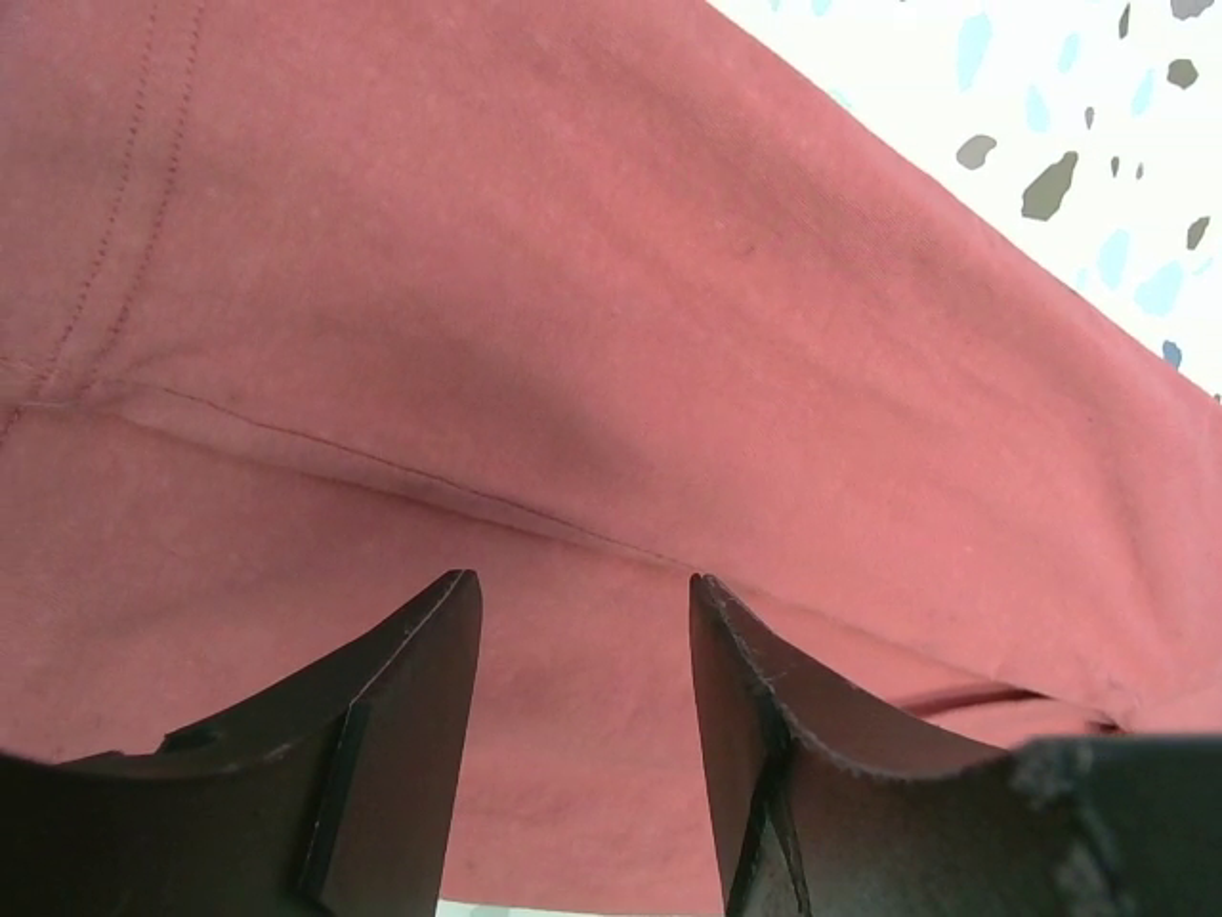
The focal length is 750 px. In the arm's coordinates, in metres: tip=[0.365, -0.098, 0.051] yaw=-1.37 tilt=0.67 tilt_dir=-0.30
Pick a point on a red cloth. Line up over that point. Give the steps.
Red cloth: at (541, 295)
Spot straight below the gripper: (529, 522)
Gap right in the picture ≈ 0.004 m
Gap up in the picture ≈ 0.055 m
Picture right, in the arm's axes = (cos(yaw), sin(yaw)) = (cos(-1.37), sin(-1.37)) = (0.199, -0.980)
Picture up, in the arm's axes = (-sin(yaw), cos(yaw)) = (0.980, 0.199)
Move = gap right × picture right + gap up × picture up = 0.004 × (0.199, -0.980) + 0.055 × (0.980, 0.199) = (0.055, 0.007) m
Target = tip + move = (0.365, -0.098) + (0.055, 0.007) = (0.420, -0.091) m
Distance to move = √(0.055² + 0.007²) = 0.055 m
Lined up to begin with (within 0.02 m)? 0.055 ≥ 0.02, so no
